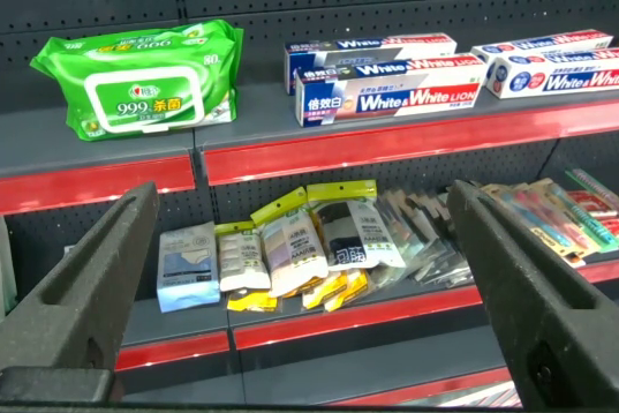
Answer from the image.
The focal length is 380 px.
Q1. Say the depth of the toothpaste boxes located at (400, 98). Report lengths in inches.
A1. Approx. 17.1 inches

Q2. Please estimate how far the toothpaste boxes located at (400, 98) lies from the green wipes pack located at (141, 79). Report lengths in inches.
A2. Approx. 11.1 inches

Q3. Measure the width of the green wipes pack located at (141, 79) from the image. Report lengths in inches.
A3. Approx. 4.2 inches

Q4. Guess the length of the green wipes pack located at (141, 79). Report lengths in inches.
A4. Approx. 7.1 inches

